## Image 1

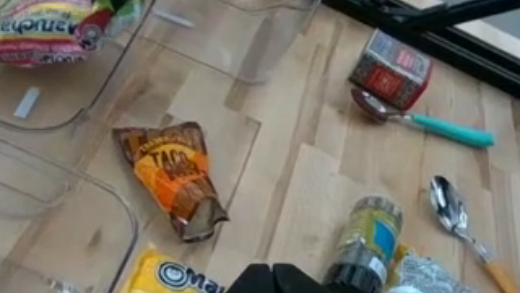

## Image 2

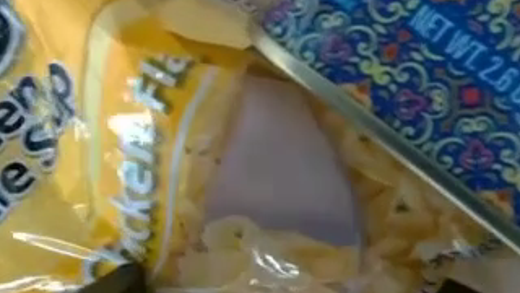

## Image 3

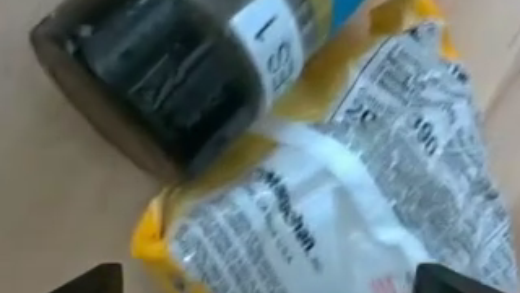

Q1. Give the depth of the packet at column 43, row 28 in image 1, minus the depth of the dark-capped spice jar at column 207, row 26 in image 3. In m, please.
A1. 0.324 meters.

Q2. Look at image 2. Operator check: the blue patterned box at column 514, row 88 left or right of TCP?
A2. Right.

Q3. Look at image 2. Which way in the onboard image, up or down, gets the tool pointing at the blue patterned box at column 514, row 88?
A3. Up.

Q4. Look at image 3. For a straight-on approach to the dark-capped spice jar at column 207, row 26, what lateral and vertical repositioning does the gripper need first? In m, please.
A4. 0.013 meters left / 0.051 meters up.

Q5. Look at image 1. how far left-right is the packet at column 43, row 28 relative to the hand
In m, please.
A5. 0.156 meters left.

